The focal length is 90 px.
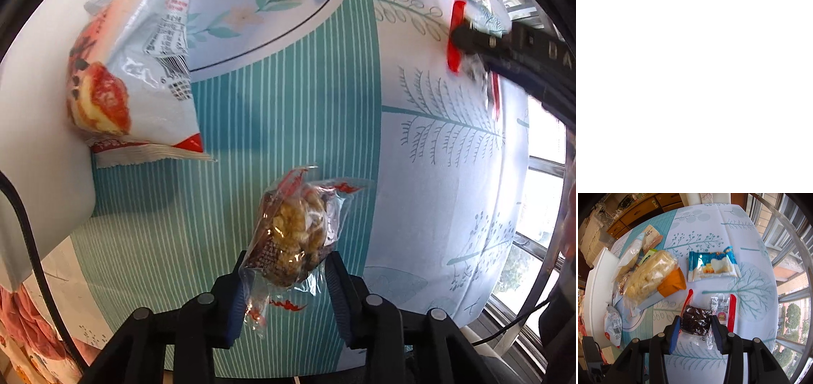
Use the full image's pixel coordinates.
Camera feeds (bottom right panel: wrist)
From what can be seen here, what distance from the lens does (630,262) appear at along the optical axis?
0.418ft

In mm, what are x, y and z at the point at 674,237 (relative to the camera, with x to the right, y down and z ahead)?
(-49, -131, 173)

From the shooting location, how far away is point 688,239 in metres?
0.163

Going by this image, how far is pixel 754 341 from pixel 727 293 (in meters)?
0.083

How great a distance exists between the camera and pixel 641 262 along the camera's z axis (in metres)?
0.158

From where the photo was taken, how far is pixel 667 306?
0.145 m

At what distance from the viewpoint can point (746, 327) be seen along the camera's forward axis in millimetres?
114

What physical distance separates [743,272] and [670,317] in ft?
0.469

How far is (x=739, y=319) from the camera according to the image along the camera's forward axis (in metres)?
0.119

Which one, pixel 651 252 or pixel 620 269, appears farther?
pixel 651 252

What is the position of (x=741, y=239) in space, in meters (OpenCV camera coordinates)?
(0.092, -0.109, 0.139)

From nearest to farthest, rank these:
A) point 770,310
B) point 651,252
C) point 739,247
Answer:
point 770,310 → point 739,247 → point 651,252

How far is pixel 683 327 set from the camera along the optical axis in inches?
4.52

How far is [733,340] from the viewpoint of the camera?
65 mm

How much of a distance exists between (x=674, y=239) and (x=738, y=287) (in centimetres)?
16.8

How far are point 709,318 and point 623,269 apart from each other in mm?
181

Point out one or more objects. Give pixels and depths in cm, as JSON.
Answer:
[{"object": "blue cheese-cake wrapper", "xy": [712, 266], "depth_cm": 12.0}, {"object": "dark snack packet", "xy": [697, 320], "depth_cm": 11.1}]

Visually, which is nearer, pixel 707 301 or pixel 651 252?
pixel 707 301
